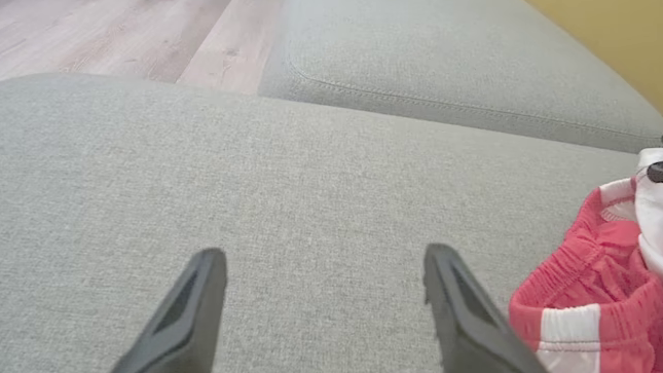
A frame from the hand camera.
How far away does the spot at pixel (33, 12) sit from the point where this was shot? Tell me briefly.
About 61.5 inches from the camera.
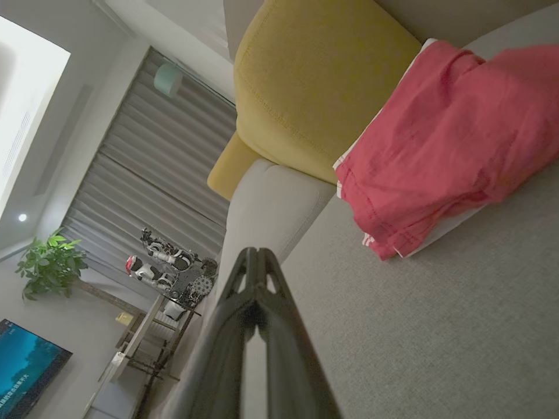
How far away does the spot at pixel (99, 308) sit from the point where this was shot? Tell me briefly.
About 126.6 inches from the camera.
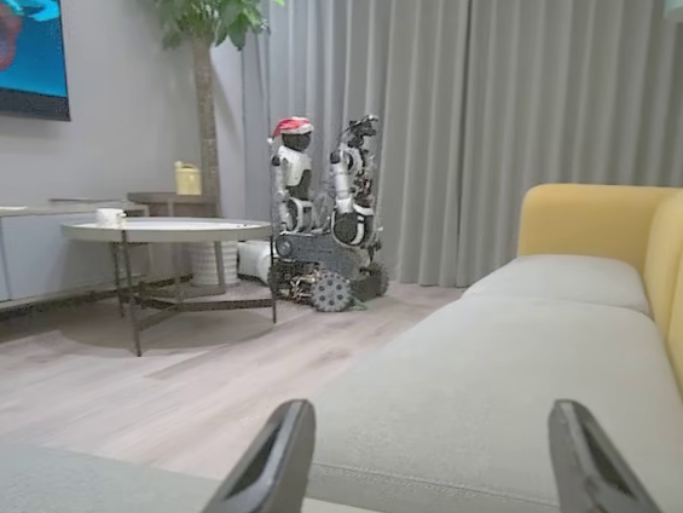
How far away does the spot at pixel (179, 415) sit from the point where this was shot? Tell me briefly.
About 66.3 inches from the camera.
